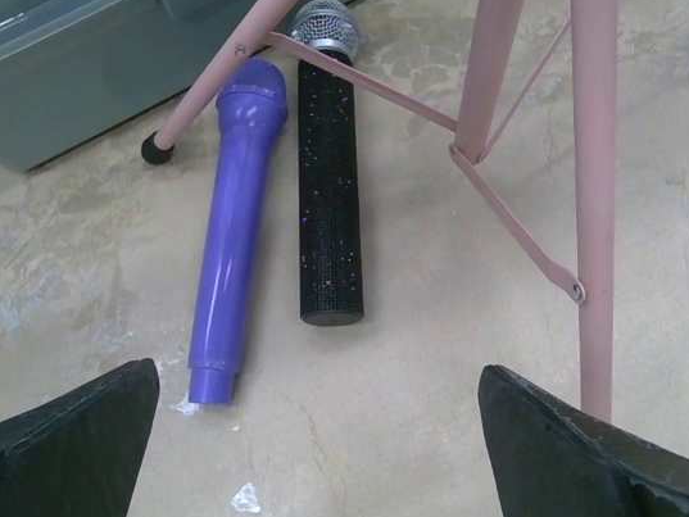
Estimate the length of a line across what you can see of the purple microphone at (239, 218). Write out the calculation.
Physical span ≈ 23.0 cm
Endpoints: (220, 403), (257, 58)
Span in pixels = √((257 - 220)² + (403 - 58)²) = 347 px
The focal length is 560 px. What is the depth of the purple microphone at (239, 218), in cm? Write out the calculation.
Depth = focal length × physical span / span in pixels = 560 × 23.0 / 347 = 37.1 cm
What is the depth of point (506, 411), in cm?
12.4
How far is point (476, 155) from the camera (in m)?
0.334
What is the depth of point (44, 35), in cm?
31.3
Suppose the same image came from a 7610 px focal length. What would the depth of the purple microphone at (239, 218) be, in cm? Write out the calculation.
Depth = focal length × physical span / span in pixels = 7610 × 23.0 / 347 = 504.4 cm
